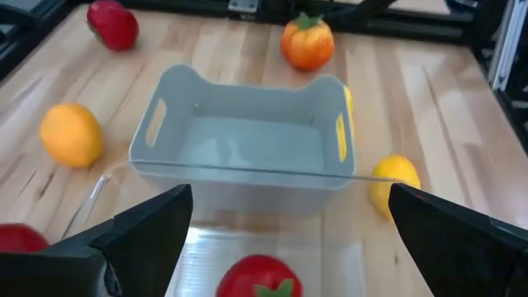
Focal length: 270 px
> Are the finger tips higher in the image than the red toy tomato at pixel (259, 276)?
yes
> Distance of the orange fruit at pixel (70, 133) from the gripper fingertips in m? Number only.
0.268
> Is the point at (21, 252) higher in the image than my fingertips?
no
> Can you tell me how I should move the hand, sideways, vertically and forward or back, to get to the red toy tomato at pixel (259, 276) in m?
left by 0.016, down by 0.099 and forward by 0.057
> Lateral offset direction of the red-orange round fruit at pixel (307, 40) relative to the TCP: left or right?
right
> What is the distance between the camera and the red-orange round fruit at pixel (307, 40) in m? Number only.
0.374
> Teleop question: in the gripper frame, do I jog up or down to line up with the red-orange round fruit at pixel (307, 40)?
up
